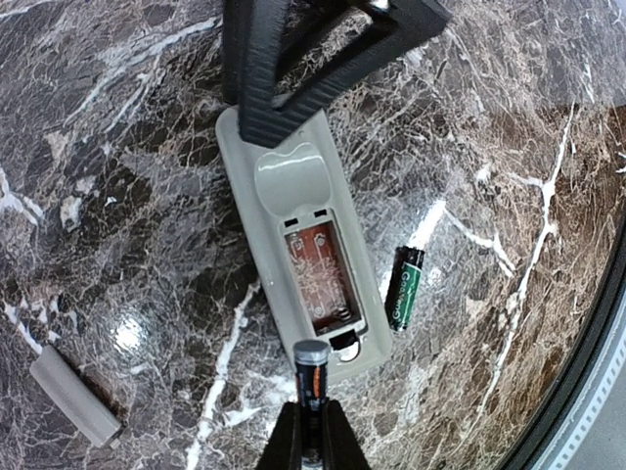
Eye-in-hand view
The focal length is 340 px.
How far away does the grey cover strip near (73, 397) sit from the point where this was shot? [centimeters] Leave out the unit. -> 12.7
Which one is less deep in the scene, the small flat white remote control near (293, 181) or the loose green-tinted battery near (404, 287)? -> small flat white remote control
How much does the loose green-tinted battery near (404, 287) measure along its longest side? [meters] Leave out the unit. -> 0.042
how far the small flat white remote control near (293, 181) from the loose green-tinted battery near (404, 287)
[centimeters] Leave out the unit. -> 7.6
